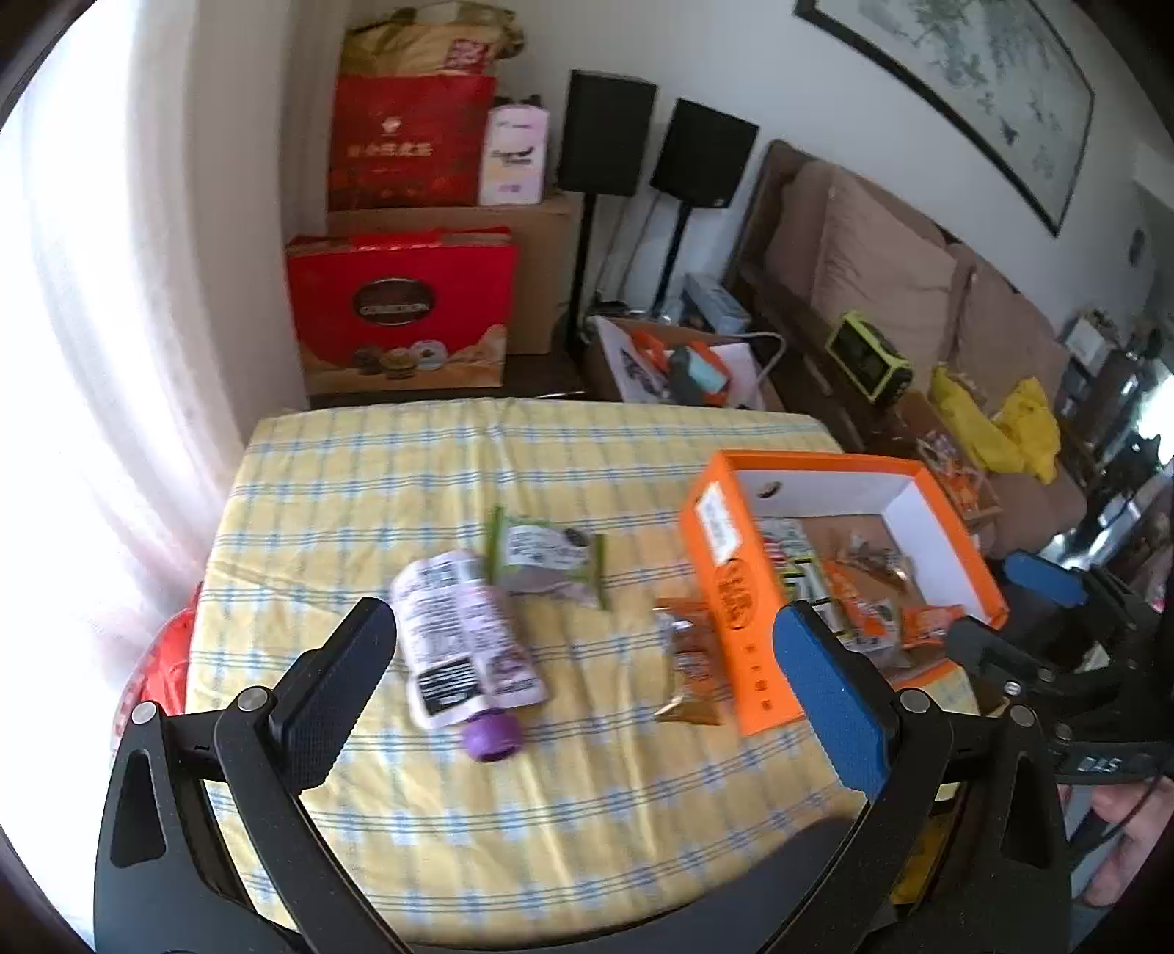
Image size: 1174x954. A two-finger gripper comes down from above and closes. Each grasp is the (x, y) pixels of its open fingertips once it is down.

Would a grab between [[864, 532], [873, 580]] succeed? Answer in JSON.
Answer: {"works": false, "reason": "blocked"}

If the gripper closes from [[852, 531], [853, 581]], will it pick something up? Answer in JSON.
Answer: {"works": false, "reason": "blocked"}

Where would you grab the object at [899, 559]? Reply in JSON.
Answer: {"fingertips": [[879, 543], [881, 594]]}

